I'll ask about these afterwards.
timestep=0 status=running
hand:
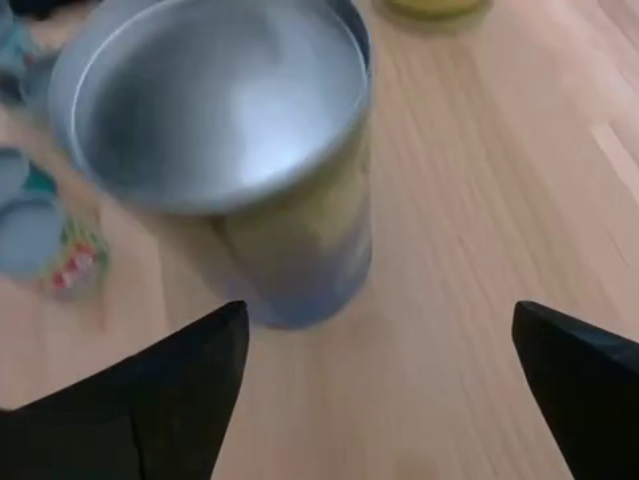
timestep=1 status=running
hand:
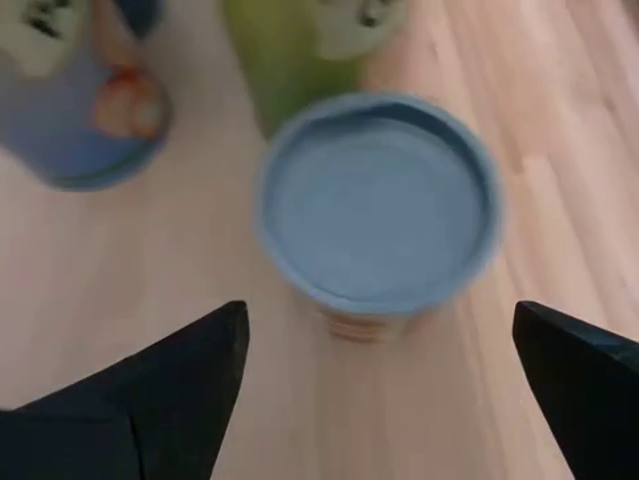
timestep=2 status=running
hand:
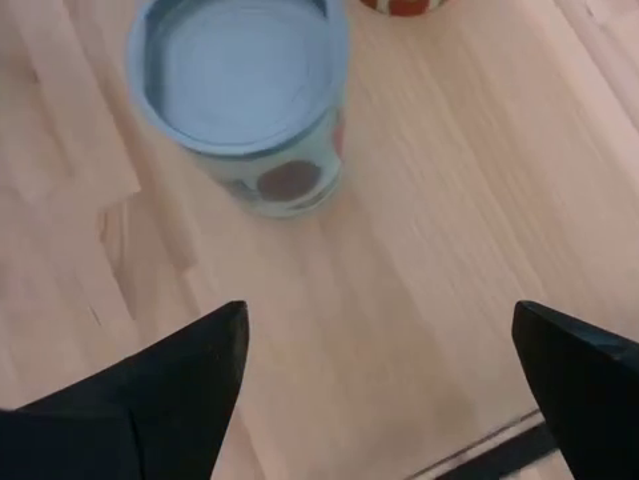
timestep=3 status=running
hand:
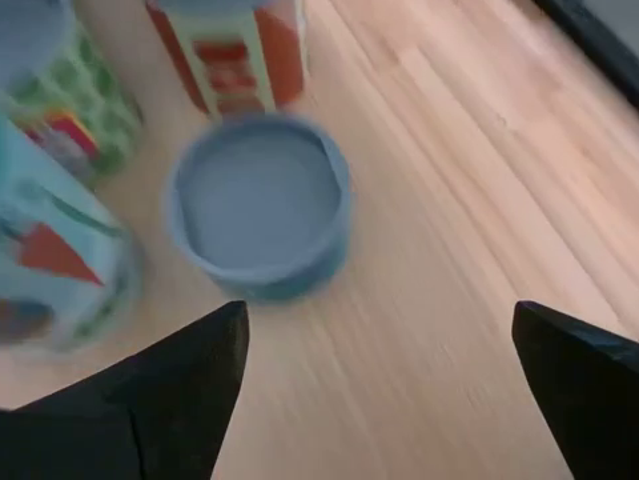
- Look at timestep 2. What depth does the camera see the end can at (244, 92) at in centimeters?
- I'd say 13 centimeters.
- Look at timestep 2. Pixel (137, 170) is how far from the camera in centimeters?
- Depth: 37 centimeters.
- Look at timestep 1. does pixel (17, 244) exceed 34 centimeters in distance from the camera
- no
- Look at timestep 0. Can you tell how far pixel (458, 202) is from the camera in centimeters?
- Estimated at 18 centimeters.
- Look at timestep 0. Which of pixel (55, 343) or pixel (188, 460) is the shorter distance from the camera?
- pixel (188, 460)
